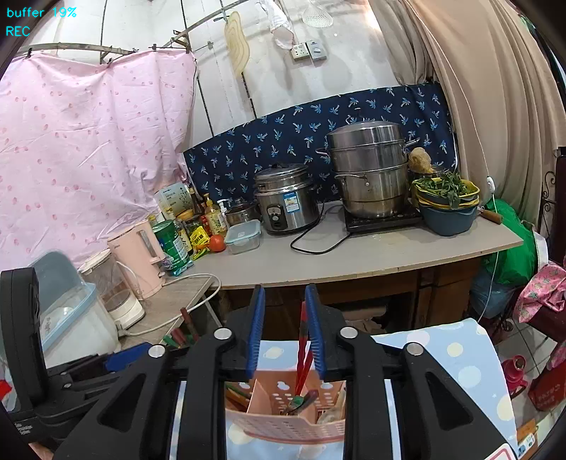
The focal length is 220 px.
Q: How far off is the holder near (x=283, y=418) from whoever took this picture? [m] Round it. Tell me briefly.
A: It's 0.17 m away.
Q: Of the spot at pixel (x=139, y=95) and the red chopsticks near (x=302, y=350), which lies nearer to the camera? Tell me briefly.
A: It looks like the red chopsticks near (x=302, y=350) is nearer.
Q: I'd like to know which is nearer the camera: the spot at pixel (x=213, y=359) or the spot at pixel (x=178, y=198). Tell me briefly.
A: The spot at pixel (x=213, y=359), by the look of it.
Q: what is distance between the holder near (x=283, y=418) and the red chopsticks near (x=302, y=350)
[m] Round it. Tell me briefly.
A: roughly 0.08 m
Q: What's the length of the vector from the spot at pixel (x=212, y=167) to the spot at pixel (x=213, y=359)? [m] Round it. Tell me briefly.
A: 1.23 m or so.
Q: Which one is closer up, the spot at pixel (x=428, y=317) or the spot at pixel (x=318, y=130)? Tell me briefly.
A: It looks like the spot at pixel (x=428, y=317) is nearer.
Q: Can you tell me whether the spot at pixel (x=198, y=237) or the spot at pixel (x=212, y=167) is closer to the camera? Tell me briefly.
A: Pretty sure it's the spot at pixel (x=198, y=237).
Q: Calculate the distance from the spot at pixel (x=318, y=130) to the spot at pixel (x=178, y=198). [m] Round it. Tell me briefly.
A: About 0.81 m.
